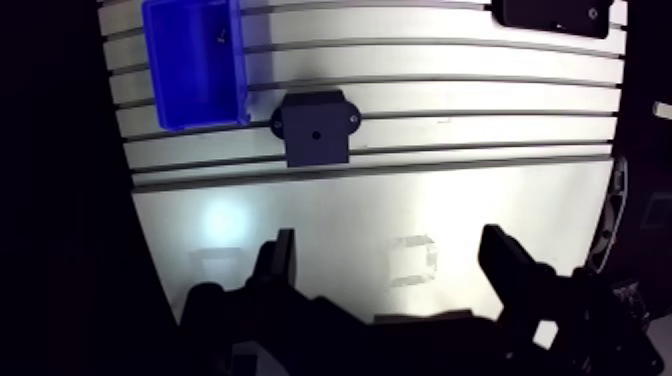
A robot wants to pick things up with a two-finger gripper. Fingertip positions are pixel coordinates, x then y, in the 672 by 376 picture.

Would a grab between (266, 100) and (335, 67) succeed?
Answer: No

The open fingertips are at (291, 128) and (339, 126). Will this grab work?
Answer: No

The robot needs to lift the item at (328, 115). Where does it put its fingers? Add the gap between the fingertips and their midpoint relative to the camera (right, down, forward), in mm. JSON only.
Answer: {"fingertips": [[278, 130], [352, 124]], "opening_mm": 90, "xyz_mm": [-7, -78, 463]}

